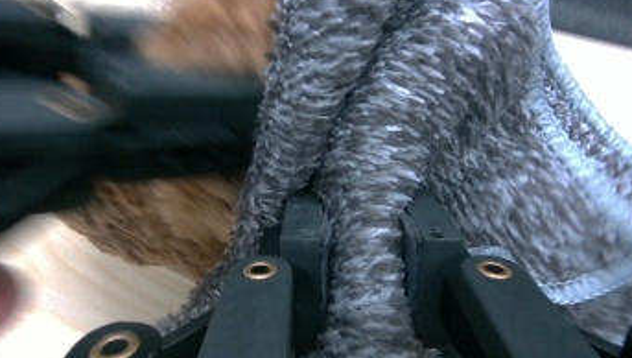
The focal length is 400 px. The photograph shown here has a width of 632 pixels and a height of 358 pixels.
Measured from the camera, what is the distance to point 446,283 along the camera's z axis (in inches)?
2.95

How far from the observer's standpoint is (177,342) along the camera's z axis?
6.6 cm

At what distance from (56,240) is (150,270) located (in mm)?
67

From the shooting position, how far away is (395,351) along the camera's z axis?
0.255 ft

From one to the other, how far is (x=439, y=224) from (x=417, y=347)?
25mm

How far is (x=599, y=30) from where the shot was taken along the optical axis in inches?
53.99

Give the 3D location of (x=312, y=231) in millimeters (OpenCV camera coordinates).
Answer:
(-1, 11, 81)

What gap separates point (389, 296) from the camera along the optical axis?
80 millimetres

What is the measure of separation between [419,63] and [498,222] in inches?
1.76

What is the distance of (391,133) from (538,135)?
1.46 inches

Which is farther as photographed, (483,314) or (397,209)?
(397,209)

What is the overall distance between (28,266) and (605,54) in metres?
0.46

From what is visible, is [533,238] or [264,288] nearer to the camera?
[264,288]

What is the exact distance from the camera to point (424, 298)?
3.06 inches

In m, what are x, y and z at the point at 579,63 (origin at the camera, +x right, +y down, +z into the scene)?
(0.223, -0.097, 0.335)

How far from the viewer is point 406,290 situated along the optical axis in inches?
3.21

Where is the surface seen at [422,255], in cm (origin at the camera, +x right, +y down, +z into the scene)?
(2.0, 1.4, 7.5)

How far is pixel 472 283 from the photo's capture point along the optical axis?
6.8 cm

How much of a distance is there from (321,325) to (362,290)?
0.037ft

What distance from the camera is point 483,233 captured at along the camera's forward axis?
0.10 metres

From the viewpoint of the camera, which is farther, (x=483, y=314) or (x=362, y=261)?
(x=362, y=261)
